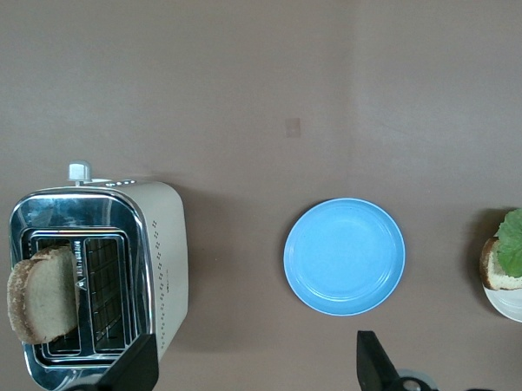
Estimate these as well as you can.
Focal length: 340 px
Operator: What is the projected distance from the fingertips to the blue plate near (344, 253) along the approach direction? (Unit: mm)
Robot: roughly 395 mm
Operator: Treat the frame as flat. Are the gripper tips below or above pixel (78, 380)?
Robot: above
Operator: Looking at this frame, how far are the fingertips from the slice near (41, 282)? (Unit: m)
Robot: roughly 0.307 m
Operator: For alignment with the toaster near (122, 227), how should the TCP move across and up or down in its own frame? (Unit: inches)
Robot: left: 6.4 in, up: 1.1 in
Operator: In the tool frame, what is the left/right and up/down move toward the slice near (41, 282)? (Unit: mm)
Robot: left: 243 mm, down: 29 mm
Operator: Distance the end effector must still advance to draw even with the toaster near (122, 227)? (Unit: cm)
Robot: roughly 20.6 cm
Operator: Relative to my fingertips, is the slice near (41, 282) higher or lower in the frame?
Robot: higher
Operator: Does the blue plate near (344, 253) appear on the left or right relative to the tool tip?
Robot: right
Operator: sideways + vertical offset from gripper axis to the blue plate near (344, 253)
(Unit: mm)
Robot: right: 116 mm, down: 42 mm
